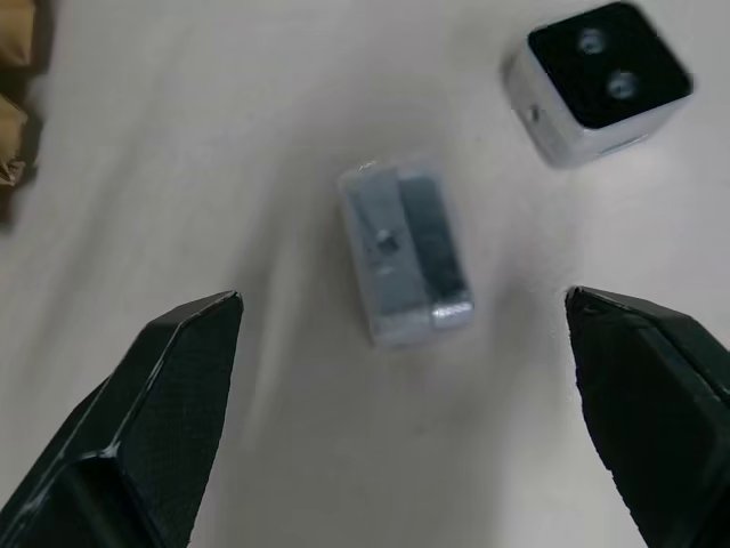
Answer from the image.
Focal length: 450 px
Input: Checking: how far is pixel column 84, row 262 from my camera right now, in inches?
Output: 5.7
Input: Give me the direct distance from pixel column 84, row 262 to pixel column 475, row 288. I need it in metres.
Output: 0.125
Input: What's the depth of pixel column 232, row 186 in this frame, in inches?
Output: 6.0
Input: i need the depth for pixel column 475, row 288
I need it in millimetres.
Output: 136
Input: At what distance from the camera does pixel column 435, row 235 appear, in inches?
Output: 4.6
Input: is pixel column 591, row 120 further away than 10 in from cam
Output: no
